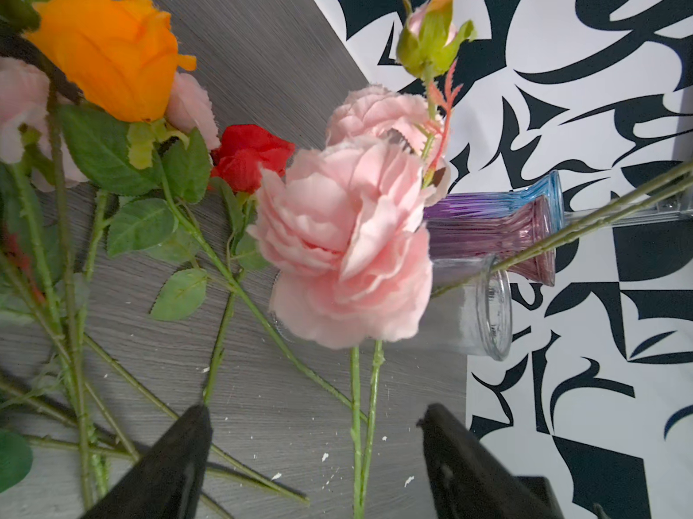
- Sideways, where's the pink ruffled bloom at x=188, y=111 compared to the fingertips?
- left: 8.1 centimetres
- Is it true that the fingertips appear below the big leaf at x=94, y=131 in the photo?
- yes
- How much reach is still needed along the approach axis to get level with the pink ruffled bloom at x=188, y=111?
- 15.7 centimetres
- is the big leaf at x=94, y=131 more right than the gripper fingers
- no
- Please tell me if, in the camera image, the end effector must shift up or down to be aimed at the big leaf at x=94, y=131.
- up
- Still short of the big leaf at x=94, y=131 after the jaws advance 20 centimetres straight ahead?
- no
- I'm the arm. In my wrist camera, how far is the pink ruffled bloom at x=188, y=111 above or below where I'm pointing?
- up: 7.8 centimetres
